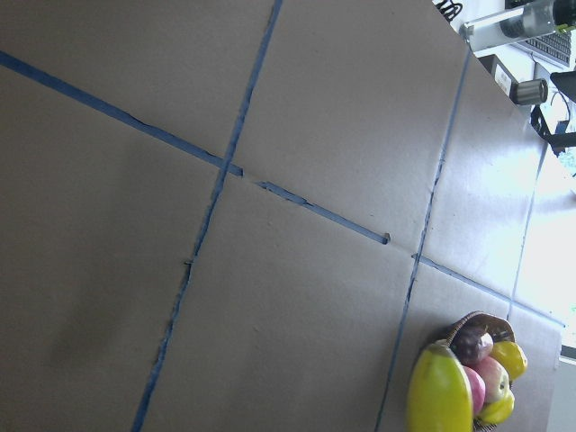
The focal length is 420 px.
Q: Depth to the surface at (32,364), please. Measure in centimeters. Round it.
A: approx. 34 centimeters
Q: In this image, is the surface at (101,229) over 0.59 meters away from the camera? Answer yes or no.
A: no
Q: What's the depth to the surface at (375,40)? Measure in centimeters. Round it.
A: approx. 60 centimeters
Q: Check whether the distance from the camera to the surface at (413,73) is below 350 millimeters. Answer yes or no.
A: no
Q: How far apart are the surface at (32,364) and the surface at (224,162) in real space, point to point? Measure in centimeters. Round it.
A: approx. 25 centimeters
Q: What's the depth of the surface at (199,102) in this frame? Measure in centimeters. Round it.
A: approx. 43 centimeters
